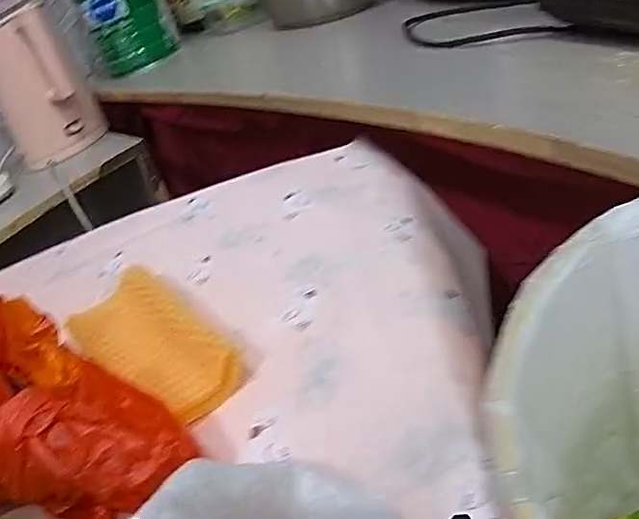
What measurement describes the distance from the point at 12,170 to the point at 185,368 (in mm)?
758

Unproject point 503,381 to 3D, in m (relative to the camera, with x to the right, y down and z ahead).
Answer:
(0.069, 0.043, 0.212)

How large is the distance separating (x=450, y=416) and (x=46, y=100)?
78.2cm

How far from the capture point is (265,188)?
445 mm

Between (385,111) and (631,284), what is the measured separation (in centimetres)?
24.4

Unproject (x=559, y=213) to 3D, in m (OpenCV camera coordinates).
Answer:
(0.175, -0.040, 0.417)

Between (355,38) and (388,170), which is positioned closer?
(388,170)

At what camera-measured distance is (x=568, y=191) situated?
0.39 m

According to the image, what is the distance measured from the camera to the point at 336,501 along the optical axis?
0.587ft

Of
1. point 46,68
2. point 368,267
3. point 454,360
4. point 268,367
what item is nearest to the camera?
point 454,360

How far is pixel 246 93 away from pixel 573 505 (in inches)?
18.69

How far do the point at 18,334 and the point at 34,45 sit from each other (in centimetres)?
62.7

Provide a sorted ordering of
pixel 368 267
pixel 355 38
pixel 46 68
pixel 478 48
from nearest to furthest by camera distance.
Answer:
pixel 368 267
pixel 478 48
pixel 355 38
pixel 46 68

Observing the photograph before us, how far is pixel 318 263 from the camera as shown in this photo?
1.129 ft

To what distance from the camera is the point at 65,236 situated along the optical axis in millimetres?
749

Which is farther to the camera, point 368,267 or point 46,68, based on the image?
point 46,68

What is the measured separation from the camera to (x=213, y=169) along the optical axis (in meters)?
0.92

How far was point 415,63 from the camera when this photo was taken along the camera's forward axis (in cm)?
53.2

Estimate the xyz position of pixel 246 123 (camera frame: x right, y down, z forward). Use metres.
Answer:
(-0.083, -0.163, 0.694)

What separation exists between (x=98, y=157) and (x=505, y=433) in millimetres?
729

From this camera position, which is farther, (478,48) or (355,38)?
(355,38)

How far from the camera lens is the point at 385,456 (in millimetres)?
220

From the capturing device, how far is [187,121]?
0.79 meters
